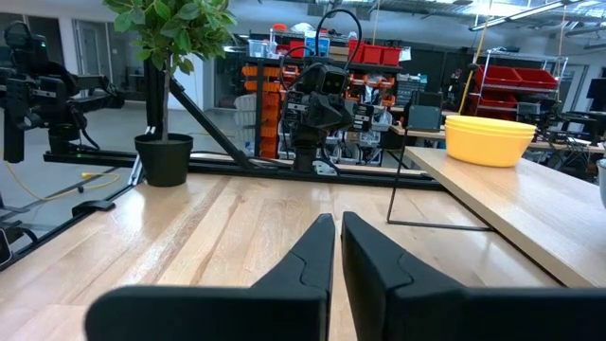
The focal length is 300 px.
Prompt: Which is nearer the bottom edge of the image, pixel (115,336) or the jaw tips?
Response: Pixel (115,336).

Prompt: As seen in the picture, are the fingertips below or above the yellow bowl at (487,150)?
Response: Below.

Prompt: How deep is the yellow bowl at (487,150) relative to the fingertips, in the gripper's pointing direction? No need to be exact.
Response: Approximately 12 in.

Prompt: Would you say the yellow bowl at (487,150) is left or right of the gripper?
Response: Right.

